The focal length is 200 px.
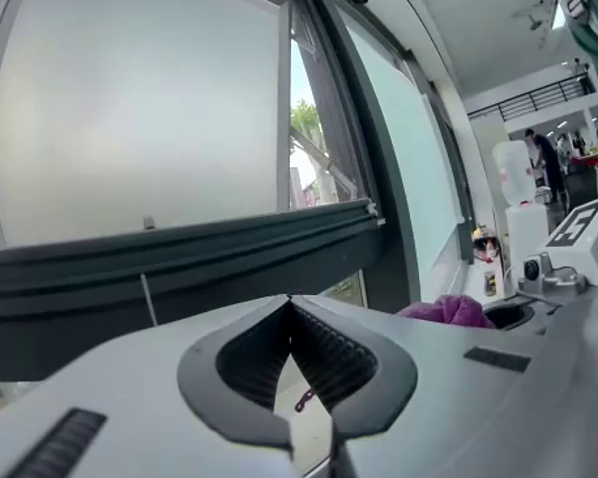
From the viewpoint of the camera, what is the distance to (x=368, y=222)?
368mm

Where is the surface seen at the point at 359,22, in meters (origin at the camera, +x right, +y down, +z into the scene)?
(0.444, -1.408, 0.817)

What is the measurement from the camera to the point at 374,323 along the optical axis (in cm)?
8.3

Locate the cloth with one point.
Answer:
(447, 312)

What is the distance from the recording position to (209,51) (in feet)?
1.04

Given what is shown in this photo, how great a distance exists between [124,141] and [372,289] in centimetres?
64.2

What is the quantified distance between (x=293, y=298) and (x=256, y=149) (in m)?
0.46

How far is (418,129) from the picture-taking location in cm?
102.7

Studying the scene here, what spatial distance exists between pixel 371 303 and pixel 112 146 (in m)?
0.68

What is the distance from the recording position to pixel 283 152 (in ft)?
1.71

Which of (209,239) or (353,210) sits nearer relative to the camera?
(209,239)

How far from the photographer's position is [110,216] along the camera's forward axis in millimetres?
286

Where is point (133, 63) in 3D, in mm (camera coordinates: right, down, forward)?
(-341, -345, 225)

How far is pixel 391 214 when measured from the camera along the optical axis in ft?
1.33

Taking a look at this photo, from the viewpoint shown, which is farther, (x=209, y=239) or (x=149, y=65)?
(x=149, y=65)

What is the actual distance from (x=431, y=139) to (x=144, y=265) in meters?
1.83

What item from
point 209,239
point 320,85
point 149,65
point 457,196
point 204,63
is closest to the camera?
point 209,239

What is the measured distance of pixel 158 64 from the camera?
0.849ft
